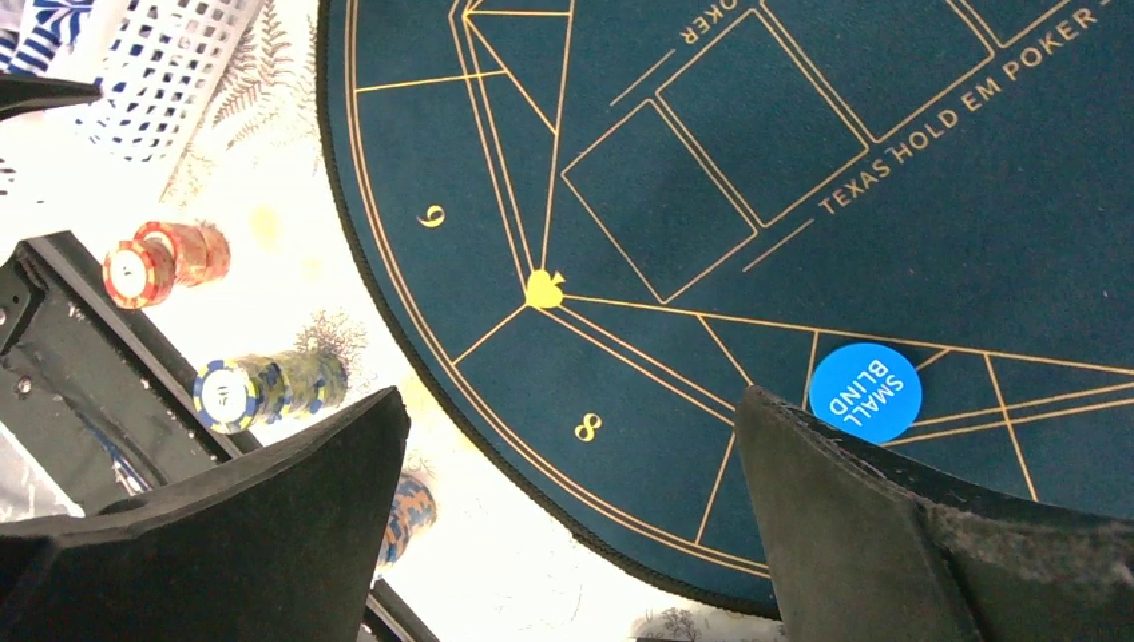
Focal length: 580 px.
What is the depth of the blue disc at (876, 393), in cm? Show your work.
Actual size ≈ 5.0 cm
Opposite edges: (819, 365), (917, 414)
Apparent size = √((917 − 819)² + (414 − 365)²) = 110 px
Distance = focal length × actual size ÷ apparent size = 580 × 5.0 ÷ 110 = 26.4 cm
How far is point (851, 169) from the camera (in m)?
0.275
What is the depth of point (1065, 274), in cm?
25.8
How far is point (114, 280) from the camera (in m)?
0.338
